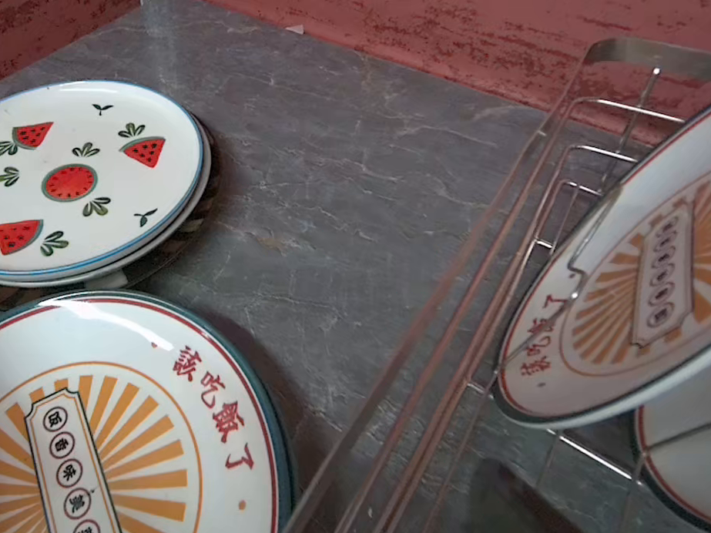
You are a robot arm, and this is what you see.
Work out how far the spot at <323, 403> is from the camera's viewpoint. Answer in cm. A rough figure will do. About 30cm from the camera.
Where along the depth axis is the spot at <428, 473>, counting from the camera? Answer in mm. Estimated at 286mm.
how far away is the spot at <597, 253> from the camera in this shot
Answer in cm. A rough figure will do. That's 32cm.
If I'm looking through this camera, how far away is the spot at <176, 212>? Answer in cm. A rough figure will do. It's roughly 32cm from the lens.
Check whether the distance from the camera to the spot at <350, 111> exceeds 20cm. yes
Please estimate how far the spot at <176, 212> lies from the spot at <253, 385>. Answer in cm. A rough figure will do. Somewhere around 12cm.
